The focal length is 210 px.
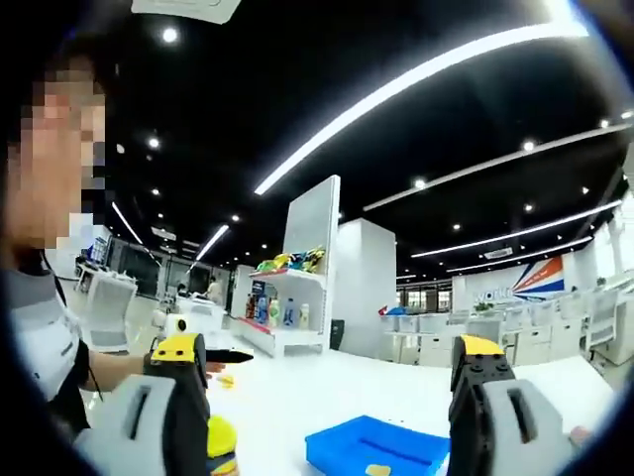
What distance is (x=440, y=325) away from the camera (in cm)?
219.6

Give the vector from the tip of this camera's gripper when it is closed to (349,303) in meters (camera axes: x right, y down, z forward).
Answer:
(0.310, 0.922, 2.893)

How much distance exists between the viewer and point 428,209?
3574 millimetres

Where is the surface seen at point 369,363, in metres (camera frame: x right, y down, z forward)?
(0.239, 0.723, 1.042)

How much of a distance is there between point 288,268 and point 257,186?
1960 millimetres

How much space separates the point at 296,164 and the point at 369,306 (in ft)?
7.473

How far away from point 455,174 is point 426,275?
466.2 centimetres

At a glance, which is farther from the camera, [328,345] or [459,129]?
[459,129]

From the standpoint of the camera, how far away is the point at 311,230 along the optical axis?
1688 millimetres

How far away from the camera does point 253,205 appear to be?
381.9 cm

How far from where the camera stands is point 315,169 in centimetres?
288.5

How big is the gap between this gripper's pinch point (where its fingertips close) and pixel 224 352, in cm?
32.1

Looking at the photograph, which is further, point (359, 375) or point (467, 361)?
point (359, 375)

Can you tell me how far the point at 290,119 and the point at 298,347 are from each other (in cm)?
224.9

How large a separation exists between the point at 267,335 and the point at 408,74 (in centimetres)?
201.7

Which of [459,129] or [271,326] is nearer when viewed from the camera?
[271,326]

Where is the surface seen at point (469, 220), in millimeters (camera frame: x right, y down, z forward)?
(2943, -375, 3633)

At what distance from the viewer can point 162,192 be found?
3.446 meters

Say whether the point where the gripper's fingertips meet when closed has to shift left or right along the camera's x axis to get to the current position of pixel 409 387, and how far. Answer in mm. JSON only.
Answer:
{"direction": "right", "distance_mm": 316}

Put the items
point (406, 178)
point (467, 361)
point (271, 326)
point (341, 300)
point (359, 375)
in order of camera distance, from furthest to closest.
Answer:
point (341, 300), point (406, 178), point (271, 326), point (359, 375), point (467, 361)

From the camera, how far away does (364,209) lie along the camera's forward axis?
11.732 feet

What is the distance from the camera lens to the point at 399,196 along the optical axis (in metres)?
3.053

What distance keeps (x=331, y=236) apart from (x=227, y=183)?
263.6cm

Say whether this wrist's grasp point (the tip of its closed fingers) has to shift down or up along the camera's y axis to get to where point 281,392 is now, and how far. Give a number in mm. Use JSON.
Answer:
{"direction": "down", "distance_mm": 490}

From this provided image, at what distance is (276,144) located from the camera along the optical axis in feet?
7.914

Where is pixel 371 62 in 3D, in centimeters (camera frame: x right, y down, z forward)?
(39.2, -155.6, 133.5)

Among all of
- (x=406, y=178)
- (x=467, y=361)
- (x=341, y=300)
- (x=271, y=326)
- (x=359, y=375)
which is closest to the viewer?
(x=467, y=361)
